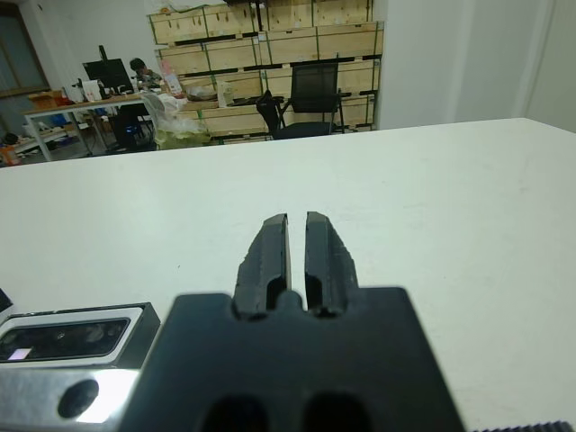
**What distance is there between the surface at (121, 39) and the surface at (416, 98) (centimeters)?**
Around 349 centimeters.

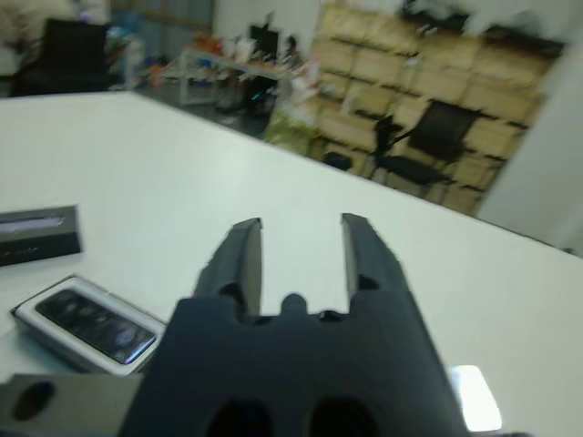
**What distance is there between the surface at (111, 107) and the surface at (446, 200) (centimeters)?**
Around 262 centimeters.

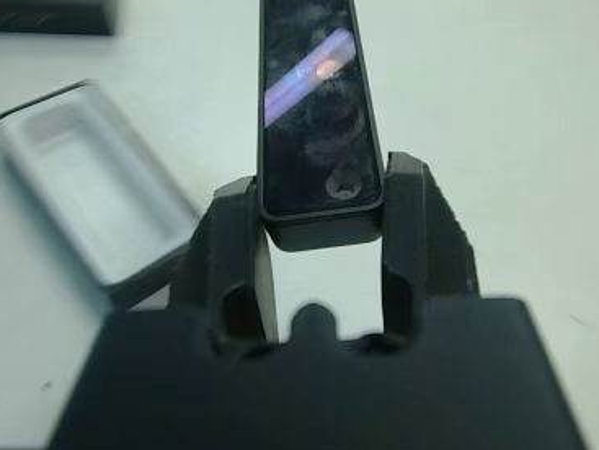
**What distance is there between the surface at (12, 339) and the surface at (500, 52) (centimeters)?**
Around 32 centimeters.

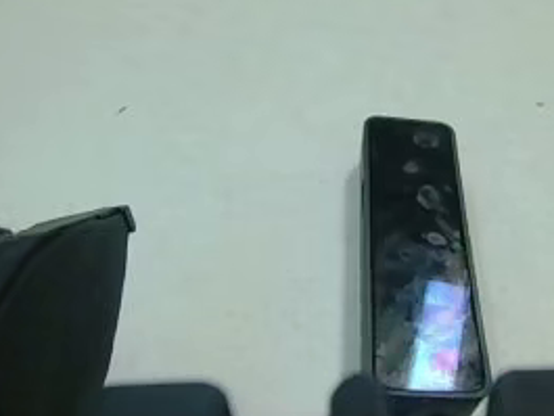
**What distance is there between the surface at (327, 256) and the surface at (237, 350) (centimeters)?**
Around 4 centimeters.

